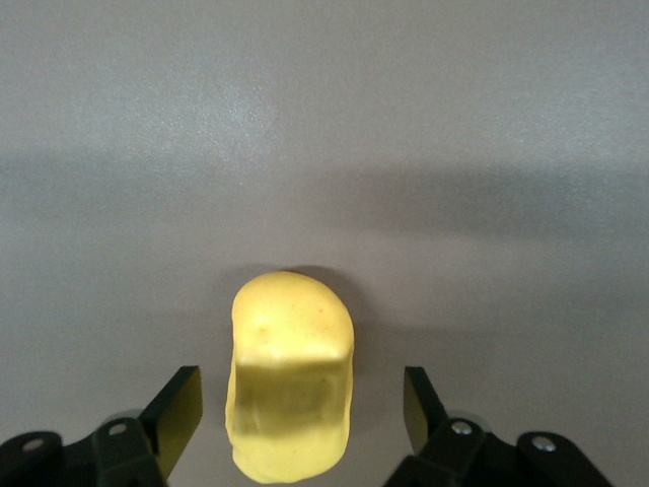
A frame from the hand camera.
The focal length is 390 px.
The range from the camera to the potato located at <291, 377> is 15 centimeters.
The range from the camera to the surface at <550, 80> is 16 centimeters.
The range from the camera to the surface at <189, 371> is 15 centimeters.
The range from the camera to the surface at <560, 425> is 19 centimeters.
The range from the camera to the surface at <486, 284> is 18 centimeters.
The range from the camera to the surface at <58, 129> is 18 centimeters.
